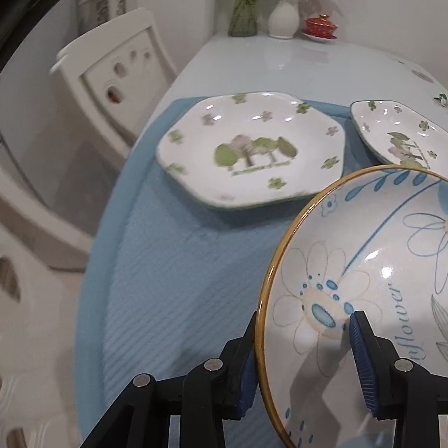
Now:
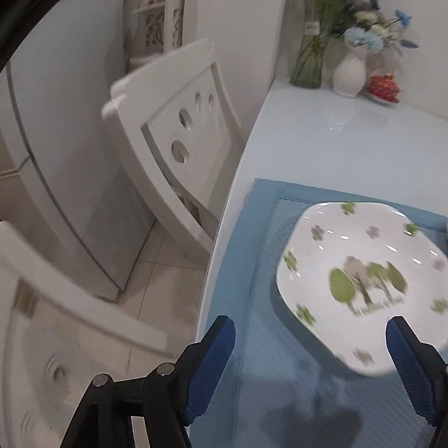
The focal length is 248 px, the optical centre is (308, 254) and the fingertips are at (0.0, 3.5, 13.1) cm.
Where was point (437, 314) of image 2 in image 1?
[325, 168]
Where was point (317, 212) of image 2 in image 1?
[208, 104]
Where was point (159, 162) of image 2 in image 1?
[96, 102]
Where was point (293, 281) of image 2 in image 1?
[174, 149]
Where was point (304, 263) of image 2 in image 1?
[191, 140]
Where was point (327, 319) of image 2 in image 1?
[201, 175]
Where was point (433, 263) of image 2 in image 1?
[326, 131]
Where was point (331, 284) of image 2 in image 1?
[216, 155]
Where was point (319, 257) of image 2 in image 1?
[208, 137]
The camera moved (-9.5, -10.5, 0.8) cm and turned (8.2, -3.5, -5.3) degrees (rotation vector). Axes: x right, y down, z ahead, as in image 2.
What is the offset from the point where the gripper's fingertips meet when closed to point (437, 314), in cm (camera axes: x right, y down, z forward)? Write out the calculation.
Match in image 1: (325, 168)
Lens distortion: too large to triangulate
Estimated depth ≈ 22.2 cm
Right of the camera ≈ 13.1 cm
Down from the camera ≈ 6.1 cm
From the fingertips = (right, down, depth) − fingertips = (13.1, 6.1, 22.2) − (0.0, 3.5, 13.1) = (13.1, 2.6, 9.1) cm
Is that point where the fingertips would close? no
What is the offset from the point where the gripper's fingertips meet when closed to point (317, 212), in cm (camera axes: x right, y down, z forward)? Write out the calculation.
Match in image 1: (208, 104)
Lens distortion: too large to triangulate
Estimated depth ≈ 25.2 cm
Right of the camera = (x − centre x) × depth ÷ focal length = (317 − 308) × 25.2 ÷ 248 = 0.9 cm
Down from the camera = (y − centre y) × depth ÷ focal length = (212 − 254) × 25.2 ÷ 248 = -4.3 cm
From the fingertips = (right, down, depth) − fingertips = (0.9, -4.3, 25.2) − (0.0, 3.5, 13.1) = (0.9, -7.8, 12.1) cm
Is that point where the fingertips would close? no
